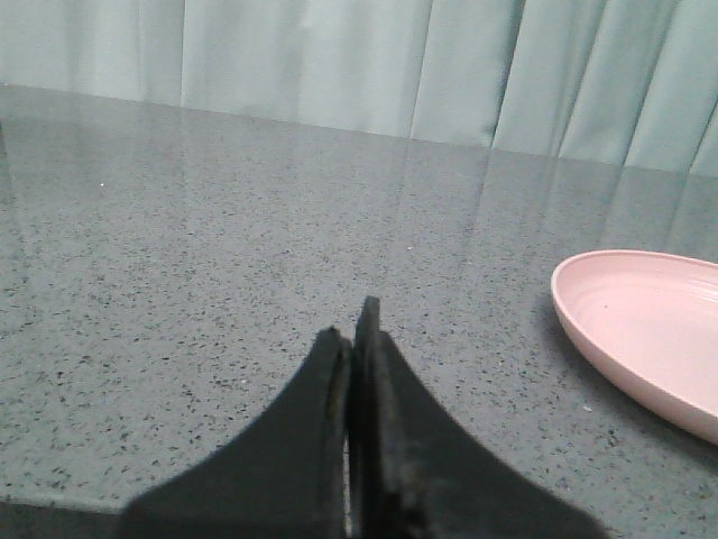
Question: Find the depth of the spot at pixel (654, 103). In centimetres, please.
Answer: 75.3 cm, roughly.

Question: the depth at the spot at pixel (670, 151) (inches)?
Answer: Somewhere near 30.6 in.

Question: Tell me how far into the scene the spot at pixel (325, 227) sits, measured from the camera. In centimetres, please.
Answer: 42.4 cm.

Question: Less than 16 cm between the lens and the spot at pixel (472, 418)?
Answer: No

